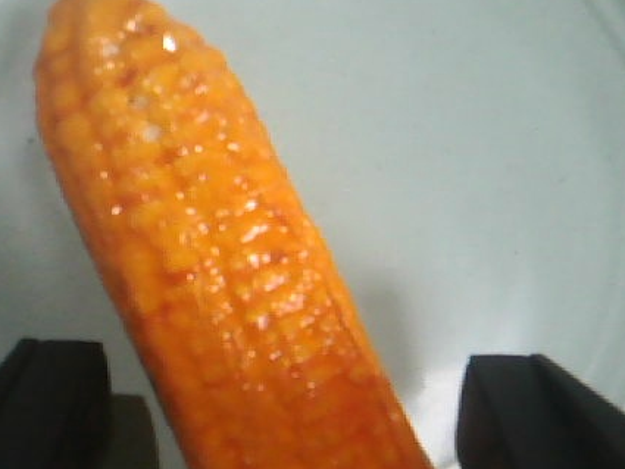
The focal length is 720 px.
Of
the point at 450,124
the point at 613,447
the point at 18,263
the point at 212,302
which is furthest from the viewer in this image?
the point at 450,124

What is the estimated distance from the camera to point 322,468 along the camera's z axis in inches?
4.13

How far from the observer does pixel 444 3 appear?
0.526 feet

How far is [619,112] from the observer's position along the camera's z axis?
0.164 metres

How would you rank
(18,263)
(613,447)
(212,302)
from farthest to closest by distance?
(18,263) → (212,302) → (613,447)

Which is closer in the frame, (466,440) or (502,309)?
(466,440)

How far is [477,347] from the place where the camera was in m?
0.156

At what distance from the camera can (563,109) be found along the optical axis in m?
0.163

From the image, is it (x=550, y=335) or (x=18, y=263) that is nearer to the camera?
(x=18, y=263)

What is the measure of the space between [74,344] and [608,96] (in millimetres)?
126

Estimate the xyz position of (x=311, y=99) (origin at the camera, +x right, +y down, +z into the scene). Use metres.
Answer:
(0.000, -0.029, 0.153)

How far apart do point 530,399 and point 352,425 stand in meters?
0.026

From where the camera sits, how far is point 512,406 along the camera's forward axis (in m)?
0.098

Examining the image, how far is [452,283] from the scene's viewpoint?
0.514 feet

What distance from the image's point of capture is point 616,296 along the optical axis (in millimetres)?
161

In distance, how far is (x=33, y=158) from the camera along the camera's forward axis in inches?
5.51

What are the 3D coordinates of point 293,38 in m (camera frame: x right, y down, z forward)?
(-0.004, -0.042, 0.153)

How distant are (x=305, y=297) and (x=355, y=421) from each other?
2.0cm

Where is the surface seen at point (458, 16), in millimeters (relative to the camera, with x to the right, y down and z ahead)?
(32, -48, 161)

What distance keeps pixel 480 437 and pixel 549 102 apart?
0.291 ft

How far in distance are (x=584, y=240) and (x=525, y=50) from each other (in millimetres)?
44

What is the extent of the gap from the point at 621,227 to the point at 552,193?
0.017 metres

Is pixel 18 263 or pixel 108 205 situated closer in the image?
pixel 108 205
